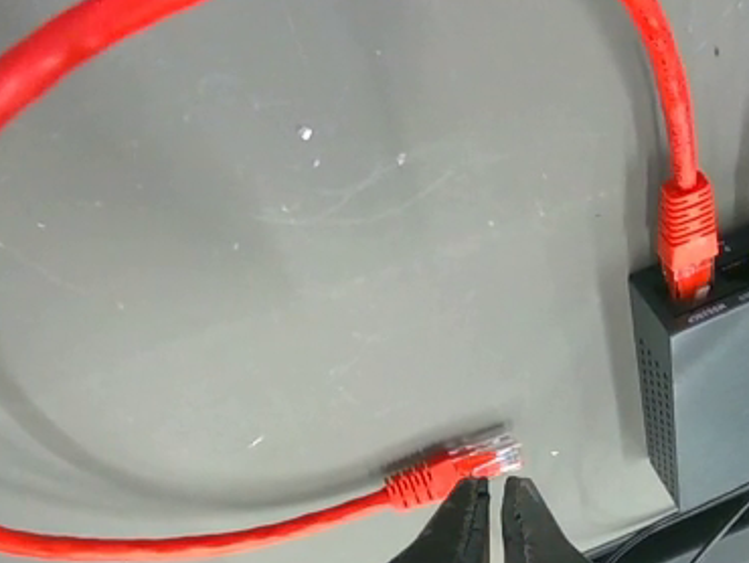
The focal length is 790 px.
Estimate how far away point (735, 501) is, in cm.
37.1
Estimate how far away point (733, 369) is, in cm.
23.3
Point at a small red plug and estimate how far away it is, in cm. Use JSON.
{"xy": [424, 485], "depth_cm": 24.9}
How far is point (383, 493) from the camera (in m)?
0.251
